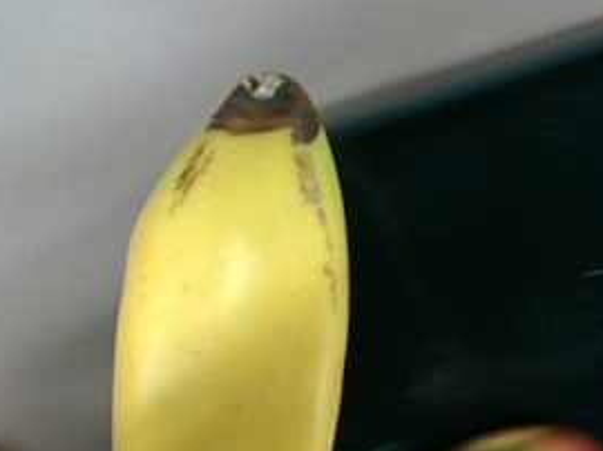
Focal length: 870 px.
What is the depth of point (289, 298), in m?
0.130
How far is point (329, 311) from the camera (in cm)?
13.3
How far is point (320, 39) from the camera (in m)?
0.332
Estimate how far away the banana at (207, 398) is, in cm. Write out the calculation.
Physical span ≈ 3.5 cm
Edges: (115, 393), (338, 407)
Span in the image = √((338 - 115)² + (407 - 393)²) = 223 px
Depth = focal length × physical span / span in the image = 870 × 3.5 / 223 = 13.7 cm
